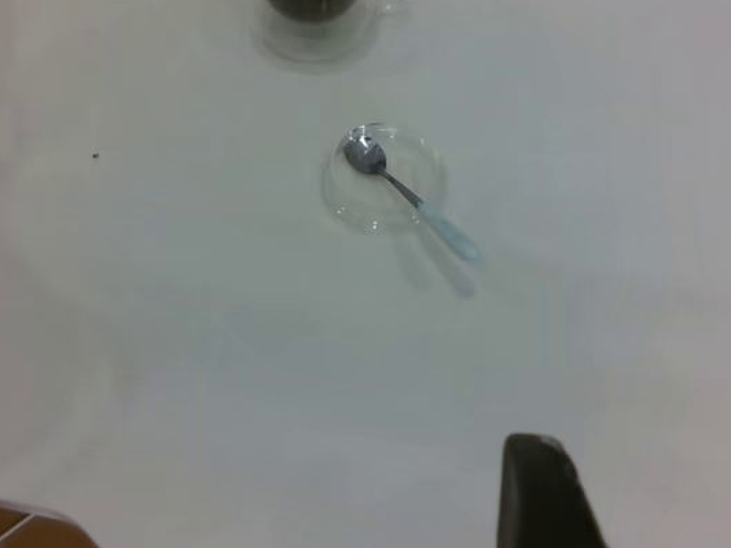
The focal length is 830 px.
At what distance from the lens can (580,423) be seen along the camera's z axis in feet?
1.609

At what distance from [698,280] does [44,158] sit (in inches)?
17.37

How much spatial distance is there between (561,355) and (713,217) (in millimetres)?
152

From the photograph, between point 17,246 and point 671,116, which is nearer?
point 17,246

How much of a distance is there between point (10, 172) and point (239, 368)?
219 mm

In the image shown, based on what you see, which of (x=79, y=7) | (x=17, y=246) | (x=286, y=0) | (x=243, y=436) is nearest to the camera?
(x=243, y=436)

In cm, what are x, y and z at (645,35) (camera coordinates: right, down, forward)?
(21.4, -18.3, 65.2)

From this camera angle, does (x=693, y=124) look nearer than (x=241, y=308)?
No

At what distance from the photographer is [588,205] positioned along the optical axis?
1.866ft

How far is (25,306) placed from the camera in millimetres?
513

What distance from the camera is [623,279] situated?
54.1cm

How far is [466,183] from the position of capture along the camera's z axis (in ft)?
1.884

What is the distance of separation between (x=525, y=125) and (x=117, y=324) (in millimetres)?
314

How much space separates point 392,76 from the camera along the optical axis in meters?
0.622

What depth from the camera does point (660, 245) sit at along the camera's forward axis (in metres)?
0.555

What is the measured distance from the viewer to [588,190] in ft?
1.888

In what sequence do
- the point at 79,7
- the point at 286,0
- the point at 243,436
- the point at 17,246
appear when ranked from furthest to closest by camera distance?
the point at 79,7, the point at 286,0, the point at 17,246, the point at 243,436

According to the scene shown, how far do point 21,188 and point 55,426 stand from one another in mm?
175

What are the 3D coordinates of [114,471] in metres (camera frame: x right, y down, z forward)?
(-0.140, 0.110, 0.465)

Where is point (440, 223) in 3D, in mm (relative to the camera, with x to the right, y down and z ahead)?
(50, -34, 557)

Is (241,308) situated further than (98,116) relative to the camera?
No

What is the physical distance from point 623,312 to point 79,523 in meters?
0.342

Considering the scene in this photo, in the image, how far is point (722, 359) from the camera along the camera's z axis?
0.515 m
